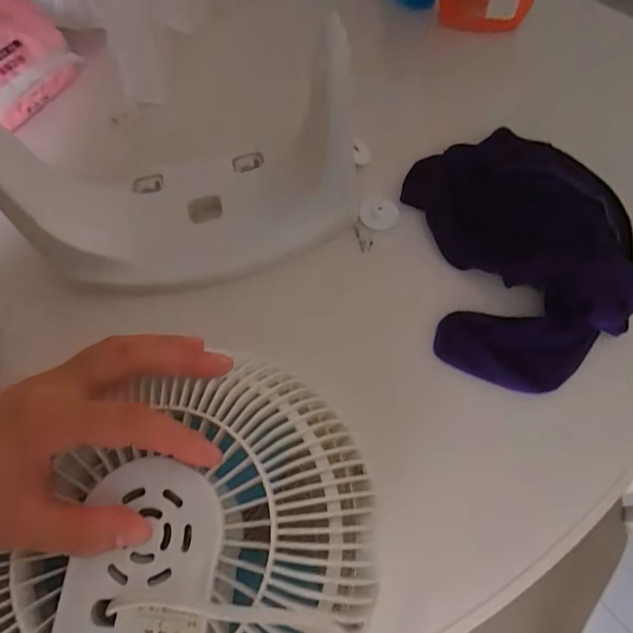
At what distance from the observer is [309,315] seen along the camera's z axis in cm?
44.0

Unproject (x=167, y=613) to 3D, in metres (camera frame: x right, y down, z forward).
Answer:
(-0.063, 0.127, 0.195)

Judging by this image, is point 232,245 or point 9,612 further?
point 232,245

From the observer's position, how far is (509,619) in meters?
0.594

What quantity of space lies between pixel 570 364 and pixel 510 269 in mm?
90

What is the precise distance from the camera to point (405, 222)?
418 millimetres

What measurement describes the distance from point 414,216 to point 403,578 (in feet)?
0.992

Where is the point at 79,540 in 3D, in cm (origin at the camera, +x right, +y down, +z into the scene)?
(-10.2, 9.6, 19.6)

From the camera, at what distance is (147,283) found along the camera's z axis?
39.8cm

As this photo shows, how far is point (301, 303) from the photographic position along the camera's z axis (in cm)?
43.4

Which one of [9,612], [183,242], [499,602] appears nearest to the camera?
[9,612]

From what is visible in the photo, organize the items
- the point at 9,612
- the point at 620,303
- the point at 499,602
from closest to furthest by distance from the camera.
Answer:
the point at 9,612
the point at 499,602
the point at 620,303

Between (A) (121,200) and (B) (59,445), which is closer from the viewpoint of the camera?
(B) (59,445)

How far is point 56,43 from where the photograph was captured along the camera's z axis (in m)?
0.493

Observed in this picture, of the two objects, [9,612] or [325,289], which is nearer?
[9,612]

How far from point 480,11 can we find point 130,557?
60.3 centimetres

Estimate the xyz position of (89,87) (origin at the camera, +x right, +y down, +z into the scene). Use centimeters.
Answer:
(-25.0, -25.3, 50.3)

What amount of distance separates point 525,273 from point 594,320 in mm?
63

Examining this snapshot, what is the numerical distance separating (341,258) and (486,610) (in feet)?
0.947

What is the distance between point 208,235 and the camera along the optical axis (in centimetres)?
41.3

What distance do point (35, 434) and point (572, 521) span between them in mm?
341

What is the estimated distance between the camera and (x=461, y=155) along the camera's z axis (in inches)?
17.78

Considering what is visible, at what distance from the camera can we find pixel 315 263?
1.372 feet
